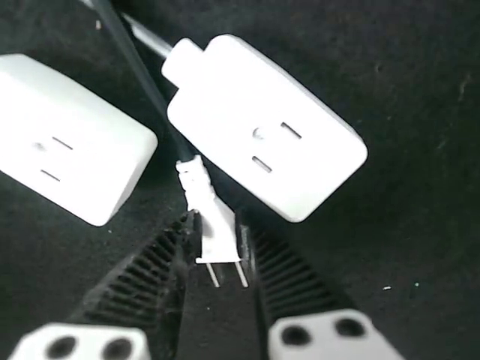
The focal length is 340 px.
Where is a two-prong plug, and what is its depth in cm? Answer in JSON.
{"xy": [219, 236], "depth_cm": 11.8}
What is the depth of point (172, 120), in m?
0.09
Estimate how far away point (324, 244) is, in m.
0.13
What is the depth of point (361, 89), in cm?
9.9
